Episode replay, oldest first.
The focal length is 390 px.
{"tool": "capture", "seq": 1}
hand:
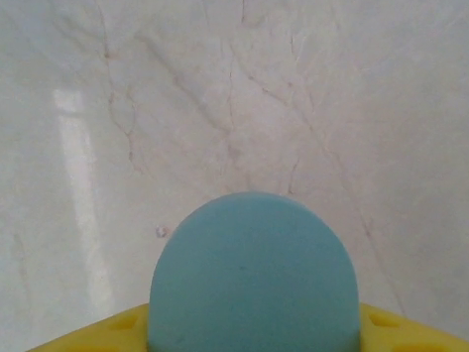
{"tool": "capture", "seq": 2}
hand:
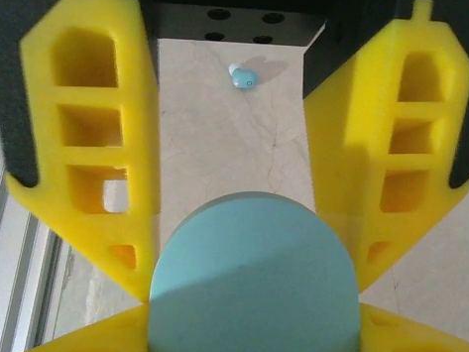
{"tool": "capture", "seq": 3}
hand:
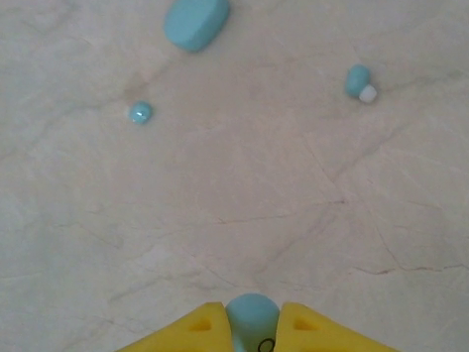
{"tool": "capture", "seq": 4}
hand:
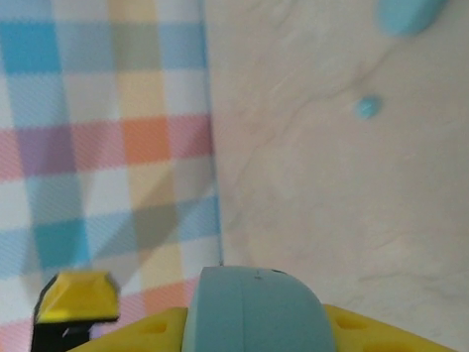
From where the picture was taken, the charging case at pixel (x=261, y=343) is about 7 centimetres away.
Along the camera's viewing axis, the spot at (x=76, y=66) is 70 centimetres out.
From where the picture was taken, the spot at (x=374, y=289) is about 37 centimetres away.
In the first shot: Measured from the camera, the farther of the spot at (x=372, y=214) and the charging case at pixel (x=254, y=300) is the spot at (x=372, y=214).
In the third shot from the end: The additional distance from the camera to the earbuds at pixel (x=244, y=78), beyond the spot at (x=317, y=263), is 26 centimetres.
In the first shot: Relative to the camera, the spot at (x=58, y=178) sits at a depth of 19 centimetres.
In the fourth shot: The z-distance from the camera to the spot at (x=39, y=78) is 68 centimetres.
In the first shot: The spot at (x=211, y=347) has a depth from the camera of 7 centimetres.
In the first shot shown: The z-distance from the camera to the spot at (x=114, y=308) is 18 centimetres.
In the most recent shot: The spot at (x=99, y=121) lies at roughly 72 centimetres from the camera.
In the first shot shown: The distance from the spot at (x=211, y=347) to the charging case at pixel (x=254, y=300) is 1 centimetre.
